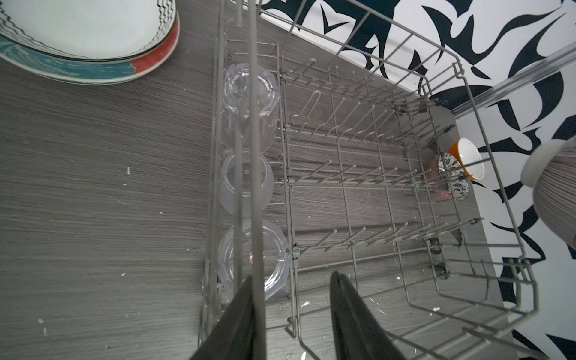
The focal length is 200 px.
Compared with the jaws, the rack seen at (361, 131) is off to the right.
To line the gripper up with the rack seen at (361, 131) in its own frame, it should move 16 cm to the right and 4 cm down.
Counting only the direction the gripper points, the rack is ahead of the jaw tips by 40 cm.
